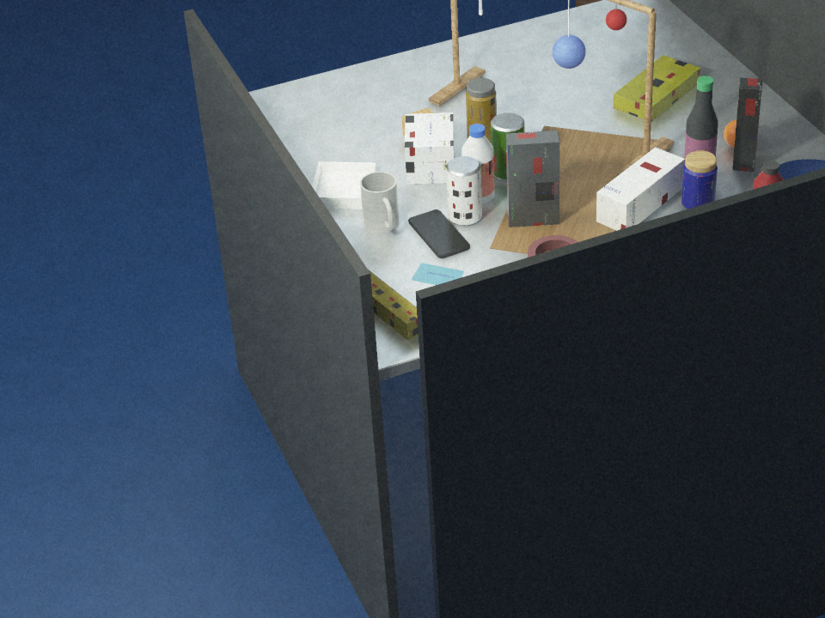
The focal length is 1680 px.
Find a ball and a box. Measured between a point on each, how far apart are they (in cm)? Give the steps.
Ball: at (569, 51), depth ≈ 331.9 cm
Box: at (747, 124), depth ≈ 326.1 cm
Gap across the image ≈ 37.0 cm
Depth gap = 331.9 − 326.1 = 5.8 cm
Total distance = √(gap across the image² + depth gap²) = √(37.0² + 5.8²) = 37.5 cm
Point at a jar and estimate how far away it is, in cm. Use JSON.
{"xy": [480, 104], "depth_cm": 335.9}
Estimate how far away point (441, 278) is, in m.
3.111
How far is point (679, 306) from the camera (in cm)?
273.0
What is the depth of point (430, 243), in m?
3.184
